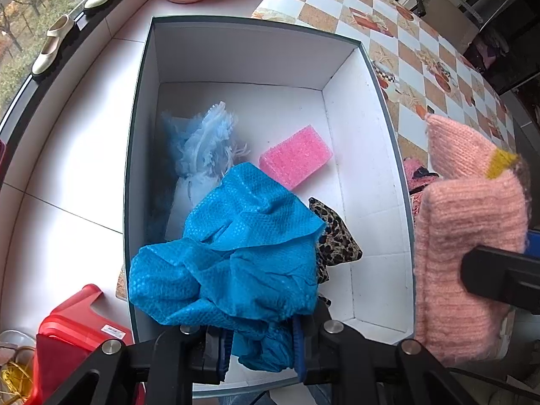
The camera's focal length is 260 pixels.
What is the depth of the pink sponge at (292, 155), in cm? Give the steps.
Physical size: about 4.4 cm
Endpoints: (281, 142), (309, 176)
Apparent size = sqrt((309 - 281)^2 + (176 - 142)^2) = 44 px
Depth = focal length * physical size / apparent size = 260 * 4.4 / 44 = 26.0 cm
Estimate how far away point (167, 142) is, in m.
0.21
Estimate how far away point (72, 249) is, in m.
0.67
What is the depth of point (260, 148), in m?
0.26
